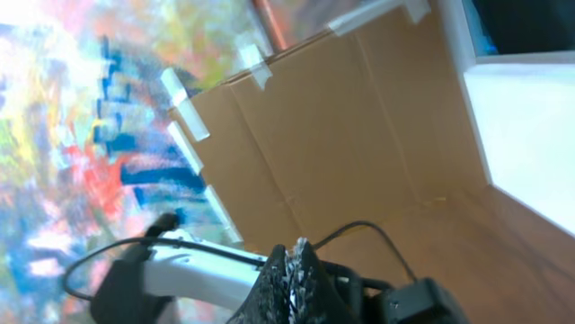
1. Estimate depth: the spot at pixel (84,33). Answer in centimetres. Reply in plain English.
From where the picture was taken, the spot at pixel (84,33) is about 83.5 cm away.
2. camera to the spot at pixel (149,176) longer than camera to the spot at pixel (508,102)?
yes
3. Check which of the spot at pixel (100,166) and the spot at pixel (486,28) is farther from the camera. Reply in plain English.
Of the pair the spot at pixel (100,166) and the spot at pixel (486,28), the one farther out is the spot at pixel (100,166).
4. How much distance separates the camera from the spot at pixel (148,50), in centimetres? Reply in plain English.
The camera sees the spot at pixel (148,50) at a depth of 83.4 cm.
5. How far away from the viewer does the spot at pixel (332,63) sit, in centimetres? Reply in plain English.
The camera is separated from the spot at pixel (332,63) by 80.6 cm.
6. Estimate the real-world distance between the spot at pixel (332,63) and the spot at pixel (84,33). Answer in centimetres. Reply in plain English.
Going straight from the spot at pixel (332,63) to the spot at pixel (84,33) covers 72.1 cm.
